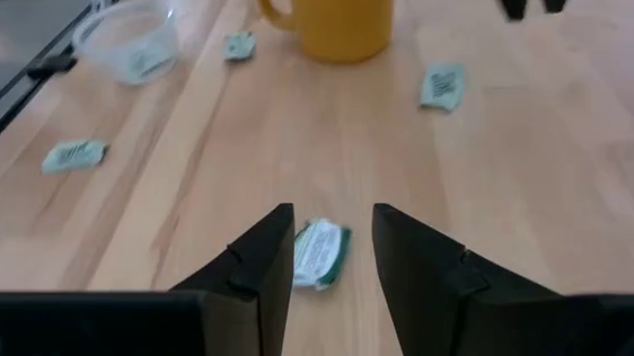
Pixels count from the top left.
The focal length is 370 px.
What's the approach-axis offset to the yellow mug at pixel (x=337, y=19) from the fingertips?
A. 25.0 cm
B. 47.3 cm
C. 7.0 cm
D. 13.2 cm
A
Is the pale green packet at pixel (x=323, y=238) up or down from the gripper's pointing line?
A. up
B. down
B
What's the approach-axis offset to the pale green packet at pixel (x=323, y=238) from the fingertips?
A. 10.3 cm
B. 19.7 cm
A
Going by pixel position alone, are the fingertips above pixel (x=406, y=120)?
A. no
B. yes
A
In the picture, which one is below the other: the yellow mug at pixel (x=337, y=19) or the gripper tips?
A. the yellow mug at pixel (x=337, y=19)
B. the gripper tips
B
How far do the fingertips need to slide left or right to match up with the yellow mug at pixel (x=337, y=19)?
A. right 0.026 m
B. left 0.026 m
A
